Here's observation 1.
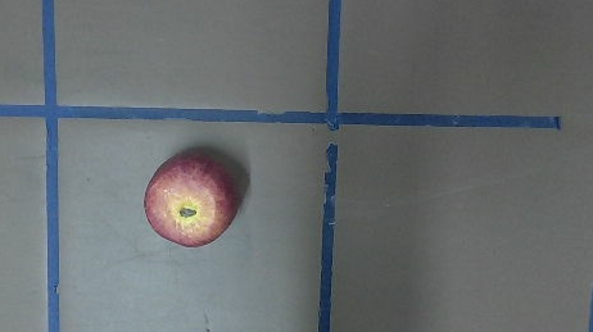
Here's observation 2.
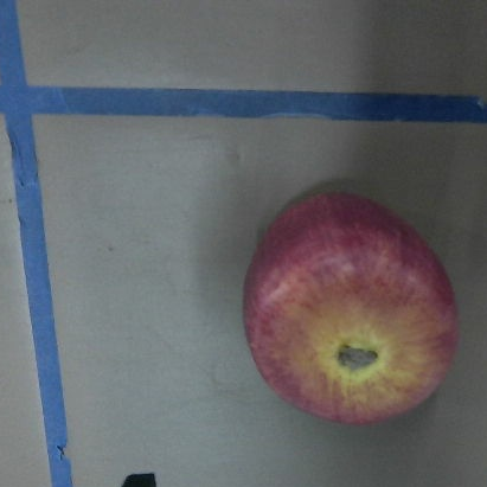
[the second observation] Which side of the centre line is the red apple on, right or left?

right

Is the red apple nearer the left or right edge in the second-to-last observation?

left

